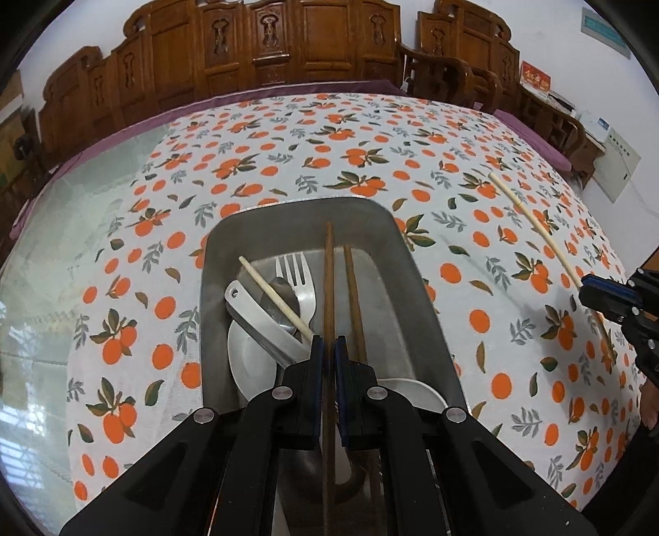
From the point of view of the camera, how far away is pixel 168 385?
146 millimetres

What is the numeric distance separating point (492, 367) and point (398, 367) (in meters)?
0.08

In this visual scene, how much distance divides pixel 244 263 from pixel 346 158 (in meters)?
0.20

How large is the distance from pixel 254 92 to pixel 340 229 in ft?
3.26

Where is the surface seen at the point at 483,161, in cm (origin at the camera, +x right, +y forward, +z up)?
(25.4, 32.8, 19.7)

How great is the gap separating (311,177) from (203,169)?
0.15 metres

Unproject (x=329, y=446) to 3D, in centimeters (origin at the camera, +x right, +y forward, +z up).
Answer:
(0.0, 11.0, -8.5)

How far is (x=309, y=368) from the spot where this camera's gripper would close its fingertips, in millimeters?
35

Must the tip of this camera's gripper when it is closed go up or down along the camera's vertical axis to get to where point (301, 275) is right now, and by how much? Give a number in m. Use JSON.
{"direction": "up", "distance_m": 0.039}

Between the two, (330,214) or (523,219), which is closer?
(330,214)

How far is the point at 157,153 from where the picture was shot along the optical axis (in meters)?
0.33

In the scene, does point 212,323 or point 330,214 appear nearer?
point 212,323

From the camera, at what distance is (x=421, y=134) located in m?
0.35

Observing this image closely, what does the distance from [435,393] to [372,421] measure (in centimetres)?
6.8

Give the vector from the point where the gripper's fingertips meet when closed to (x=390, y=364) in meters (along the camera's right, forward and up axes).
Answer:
(0.042, 0.030, -0.022)

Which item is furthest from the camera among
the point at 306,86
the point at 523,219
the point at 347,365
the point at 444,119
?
the point at 306,86

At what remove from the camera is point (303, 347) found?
5.39 inches

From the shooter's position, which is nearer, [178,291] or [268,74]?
[178,291]

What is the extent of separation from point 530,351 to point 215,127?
54.8 centimetres

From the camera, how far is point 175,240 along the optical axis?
218mm

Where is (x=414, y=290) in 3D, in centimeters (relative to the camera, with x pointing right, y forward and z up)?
(5.2, 14.9, -0.6)

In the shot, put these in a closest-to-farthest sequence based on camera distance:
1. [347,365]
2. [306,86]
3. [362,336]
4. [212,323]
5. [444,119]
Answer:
1. [347,365]
2. [212,323]
3. [362,336]
4. [444,119]
5. [306,86]

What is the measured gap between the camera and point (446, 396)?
0.385ft

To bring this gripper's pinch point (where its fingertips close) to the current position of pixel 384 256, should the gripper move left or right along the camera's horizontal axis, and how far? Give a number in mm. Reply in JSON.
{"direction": "right", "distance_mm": 42}

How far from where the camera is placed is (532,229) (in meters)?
0.25

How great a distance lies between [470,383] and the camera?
6.02 inches

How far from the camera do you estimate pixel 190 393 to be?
14.5cm
